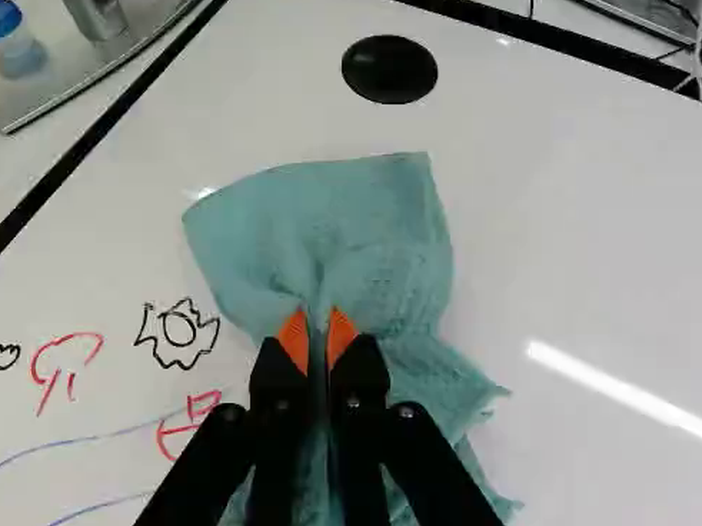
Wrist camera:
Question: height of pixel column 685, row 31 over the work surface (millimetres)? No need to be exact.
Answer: 19 millimeters

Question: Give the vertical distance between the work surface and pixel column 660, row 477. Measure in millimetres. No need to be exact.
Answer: 0 millimeters

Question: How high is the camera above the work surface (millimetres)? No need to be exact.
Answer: 225 millimeters

